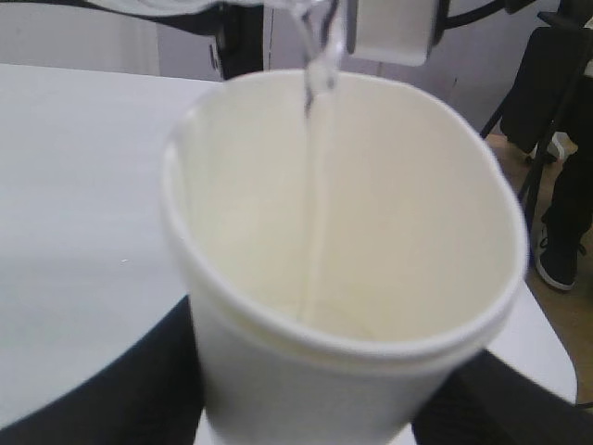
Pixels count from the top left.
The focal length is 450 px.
What is the distance between the camera and the surface at (x=523, y=427)? I need it in centimetres.
6.4 cm
Give me the range from the camera to the surface at (x=112, y=117). I need it in centimetres.
46.7 cm
Which object has the greater depth, the surface at (x=146, y=139) or the surface at (x=142, y=430)?
The surface at (x=146, y=139)
